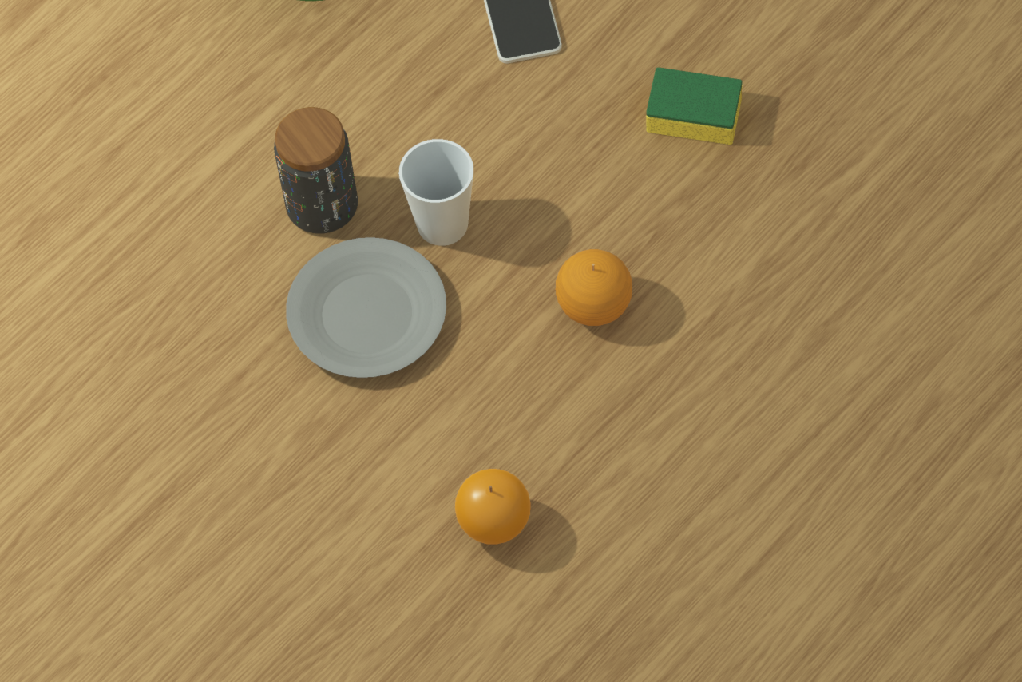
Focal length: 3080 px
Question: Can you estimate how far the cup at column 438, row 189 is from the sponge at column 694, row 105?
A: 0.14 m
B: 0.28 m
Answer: B

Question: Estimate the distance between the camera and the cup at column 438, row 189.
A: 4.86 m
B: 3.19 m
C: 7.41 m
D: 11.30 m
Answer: B

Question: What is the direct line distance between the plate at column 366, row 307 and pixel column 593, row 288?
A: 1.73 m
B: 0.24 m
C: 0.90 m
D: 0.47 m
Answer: B

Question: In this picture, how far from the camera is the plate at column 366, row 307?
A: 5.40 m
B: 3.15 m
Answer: B

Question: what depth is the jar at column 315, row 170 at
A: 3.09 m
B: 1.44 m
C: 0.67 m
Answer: A

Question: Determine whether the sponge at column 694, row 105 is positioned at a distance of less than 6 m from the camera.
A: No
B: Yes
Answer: B

